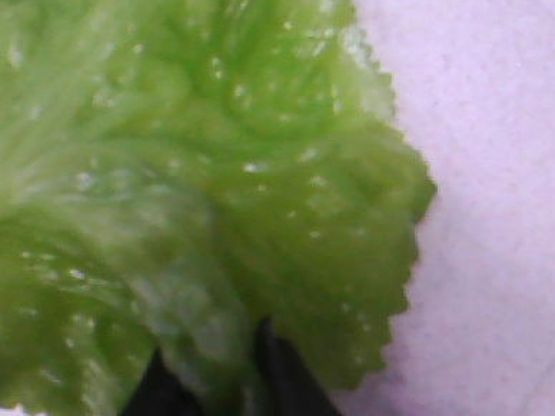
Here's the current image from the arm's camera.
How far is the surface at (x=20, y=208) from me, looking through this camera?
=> It's roughly 4.4 in from the lens.
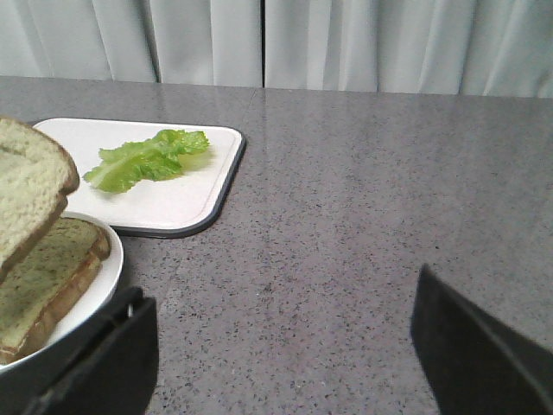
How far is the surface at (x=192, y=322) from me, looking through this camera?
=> It's roughly 13.1 in from the lens.
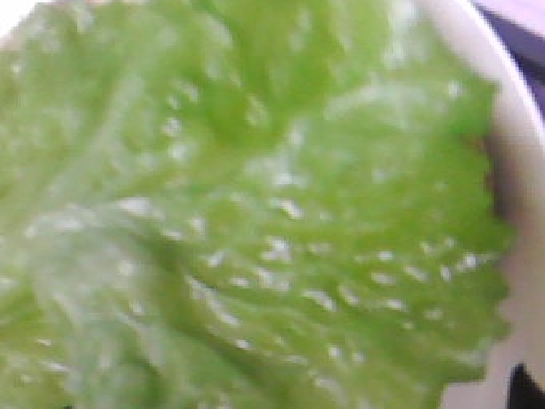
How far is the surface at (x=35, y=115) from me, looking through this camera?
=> It's roughly 5.6 in from the lens.
